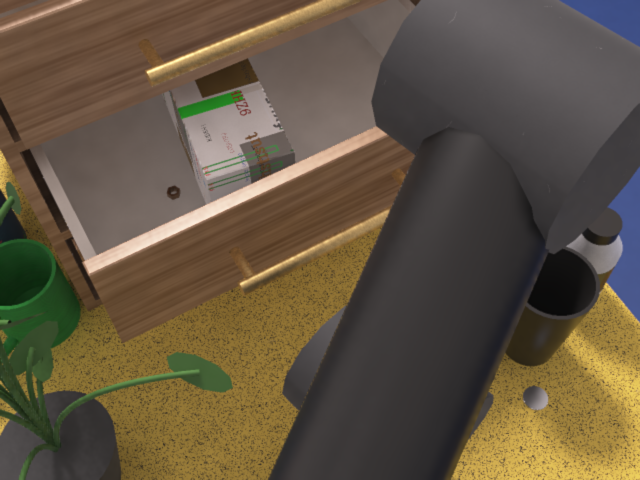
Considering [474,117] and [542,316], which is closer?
[474,117]

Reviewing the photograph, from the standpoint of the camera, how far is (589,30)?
1.004 ft

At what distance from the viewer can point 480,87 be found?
11.97 inches

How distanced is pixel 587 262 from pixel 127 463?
0.40 m

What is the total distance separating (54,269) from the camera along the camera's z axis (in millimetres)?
660

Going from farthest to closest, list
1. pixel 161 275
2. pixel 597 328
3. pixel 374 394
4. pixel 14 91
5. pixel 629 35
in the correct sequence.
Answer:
pixel 629 35 > pixel 597 328 > pixel 161 275 > pixel 14 91 > pixel 374 394

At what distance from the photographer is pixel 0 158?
82.7cm

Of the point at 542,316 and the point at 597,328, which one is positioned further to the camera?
the point at 597,328

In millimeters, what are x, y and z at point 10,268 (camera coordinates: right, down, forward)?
(-270, 25, 699)

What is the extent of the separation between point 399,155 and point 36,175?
0.30 m

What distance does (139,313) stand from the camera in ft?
1.82

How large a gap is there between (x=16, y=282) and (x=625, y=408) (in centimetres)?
53.8

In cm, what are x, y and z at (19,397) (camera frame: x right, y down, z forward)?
(-18.7, 9.8, 49.7)

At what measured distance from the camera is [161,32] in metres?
0.52

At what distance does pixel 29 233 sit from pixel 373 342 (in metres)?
0.56

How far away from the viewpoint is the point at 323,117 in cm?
68.8

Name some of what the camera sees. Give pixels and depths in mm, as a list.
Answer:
- coin [535, 398]: 670 mm

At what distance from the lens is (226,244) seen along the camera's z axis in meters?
0.55
